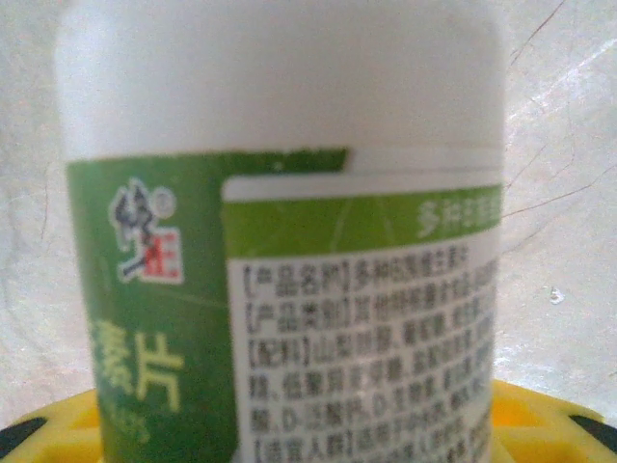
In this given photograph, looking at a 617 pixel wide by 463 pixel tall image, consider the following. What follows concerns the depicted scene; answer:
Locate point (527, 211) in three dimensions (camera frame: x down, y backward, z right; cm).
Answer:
(-0.7, -13.4, 8.0)

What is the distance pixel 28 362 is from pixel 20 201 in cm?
13.7

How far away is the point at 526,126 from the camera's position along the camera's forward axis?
0.12m

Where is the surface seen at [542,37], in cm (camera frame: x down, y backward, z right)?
(-5.2, -10.0, 6.4)

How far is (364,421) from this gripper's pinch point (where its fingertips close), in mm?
48

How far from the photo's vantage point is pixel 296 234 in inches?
1.73

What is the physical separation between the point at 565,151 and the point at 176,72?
0.406ft

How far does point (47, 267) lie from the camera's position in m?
0.18

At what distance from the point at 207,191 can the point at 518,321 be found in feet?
0.57

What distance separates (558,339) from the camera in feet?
0.57

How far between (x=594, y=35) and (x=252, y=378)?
120 millimetres

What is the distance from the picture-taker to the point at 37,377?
245 mm

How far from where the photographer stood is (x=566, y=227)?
5.38 inches

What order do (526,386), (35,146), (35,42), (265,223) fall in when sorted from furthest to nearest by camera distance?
(526,386)
(35,146)
(35,42)
(265,223)

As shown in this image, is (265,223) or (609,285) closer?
(265,223)

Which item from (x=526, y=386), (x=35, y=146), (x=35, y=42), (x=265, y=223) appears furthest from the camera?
(x=526, y=386)

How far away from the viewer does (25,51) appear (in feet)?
0.37

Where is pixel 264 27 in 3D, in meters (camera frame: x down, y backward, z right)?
(-0.023, -0.042, -0.004)

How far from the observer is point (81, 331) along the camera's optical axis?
0.676ft

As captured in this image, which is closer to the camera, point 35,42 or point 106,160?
point 106,160

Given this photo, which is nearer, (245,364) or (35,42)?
(245,364)

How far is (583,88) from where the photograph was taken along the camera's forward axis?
0.350ft

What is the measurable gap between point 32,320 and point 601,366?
296 millimetres

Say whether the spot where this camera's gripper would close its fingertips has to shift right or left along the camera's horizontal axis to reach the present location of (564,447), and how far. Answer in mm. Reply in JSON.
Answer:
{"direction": "right", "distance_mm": 37}

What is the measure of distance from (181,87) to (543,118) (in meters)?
0.11

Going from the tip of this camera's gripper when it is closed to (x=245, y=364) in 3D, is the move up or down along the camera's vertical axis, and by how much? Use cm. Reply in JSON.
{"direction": "up", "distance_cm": 2.0}

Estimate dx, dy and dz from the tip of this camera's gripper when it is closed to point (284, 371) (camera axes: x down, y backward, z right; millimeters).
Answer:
(-19, 48, -3)
